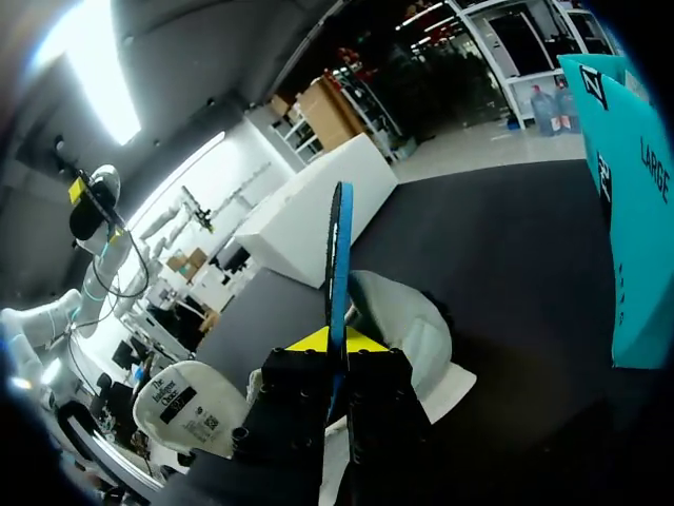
Query: whats closer to the camera pixel (166, 286) or pixel (497, 393)
Return JSON.
Result: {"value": "pixel (497, 393)"}
Query: whats closer to the camera pixel (245, 101) or pixel (407, 92)
Return JSON.
Result: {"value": "pixel (407, 92)"}
Query: whats closer to the camera pixel (318, 135) or pixel (175, 229)
Return JSON.
Result: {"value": "pixel (175, 229)"}
Query: So how far away from us is pixel (481, 161) in this picture, in cm? Return JSON.
Result: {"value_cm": 168}
